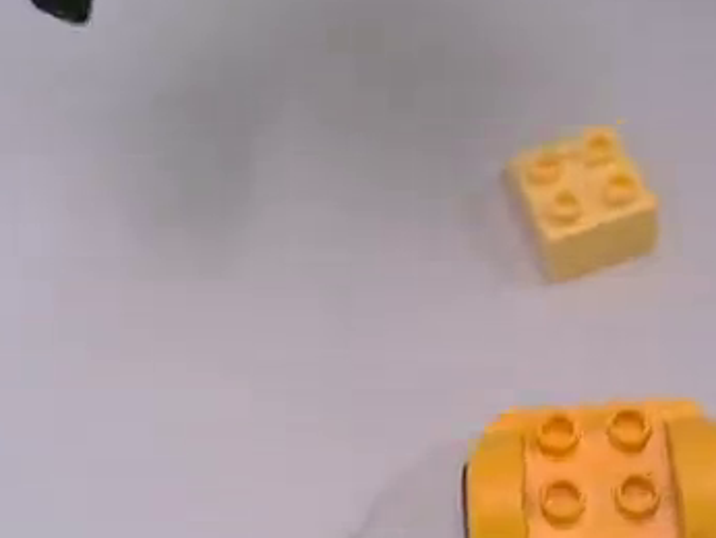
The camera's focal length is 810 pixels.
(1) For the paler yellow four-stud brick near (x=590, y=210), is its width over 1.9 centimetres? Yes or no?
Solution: yes
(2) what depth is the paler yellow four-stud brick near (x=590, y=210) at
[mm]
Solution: approximately 223 millimetres
